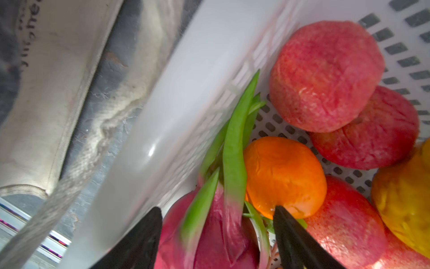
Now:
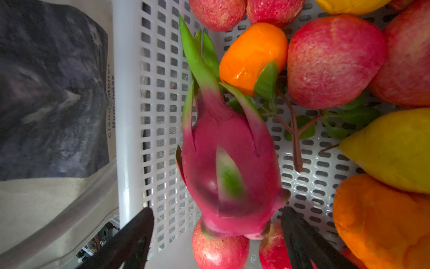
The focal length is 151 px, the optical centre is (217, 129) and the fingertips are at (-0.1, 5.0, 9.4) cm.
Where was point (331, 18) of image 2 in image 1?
[371, 215]
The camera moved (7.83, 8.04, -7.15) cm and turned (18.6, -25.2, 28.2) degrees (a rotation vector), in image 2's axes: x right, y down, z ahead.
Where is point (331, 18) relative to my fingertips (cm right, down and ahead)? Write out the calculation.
In image 1: (371, 215)
Lens distortion: small
Corrected for the turn = (371, 215) rotated by (-18.6, 25.2, -28.2) degrees = (977, 200)
Parallax in x = 977 − 331 = 646 px
Pixels from centre = 977 − 217 = 760 px
Depth = (focal length × move right − pixels from centre × move ahead) / parallax = (151 × 7.83 − 760 × (-7.15)) / 646 = (1182.33 − (-5434)) / 646 = 6616.33 / 646 = 10.2 cm
Right of the camera ≈ 7.7 cm
Down from the camera ≈ -7.0 cm
From the fingertips = (right, down, depth) − fingertips = (7.7, -7.0, 10.2) − (-0.1, 5.0, 9.4) = (7.8, -12.0, 0.8) cm
Would closing now pinch that exact spot? no
